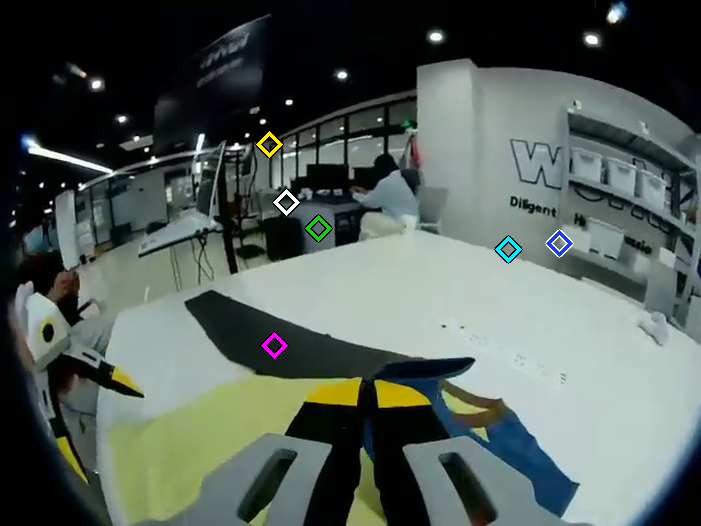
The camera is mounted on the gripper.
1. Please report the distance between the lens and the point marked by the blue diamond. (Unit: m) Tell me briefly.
Depth: 1.29 m.
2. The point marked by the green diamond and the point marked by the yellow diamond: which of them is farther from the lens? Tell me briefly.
I think the point marked by the yellow diamond.
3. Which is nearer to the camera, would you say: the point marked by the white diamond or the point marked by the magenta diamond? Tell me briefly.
The closer one is the point marked by the magenta diamond.
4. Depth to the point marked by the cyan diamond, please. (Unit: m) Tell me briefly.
Roughly 2.13 m from the viewpoint.
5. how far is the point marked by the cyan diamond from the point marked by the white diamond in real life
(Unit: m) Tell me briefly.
Around 2.60 m, point to point.
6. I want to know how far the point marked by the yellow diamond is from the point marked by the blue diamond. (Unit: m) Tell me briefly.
roughly 7.09 m
